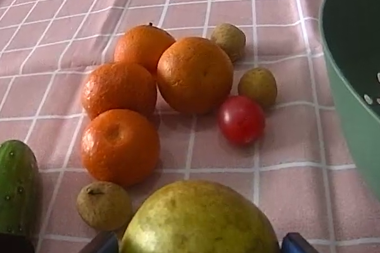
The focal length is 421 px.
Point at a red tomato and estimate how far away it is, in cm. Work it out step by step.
Location: (240, 119)
Edges: (225, 99), (257, 140)
Size in the image = √((257 - 225)² + (140 - 99)²) = 52 px
True size ≈ 2.9 cm
Depth = focal length · true size / size in the image = 421 · 2.9 / 52 = 23.5 cm
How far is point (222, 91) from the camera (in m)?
0.246
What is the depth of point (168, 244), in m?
0.115
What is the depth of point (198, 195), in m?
0.125
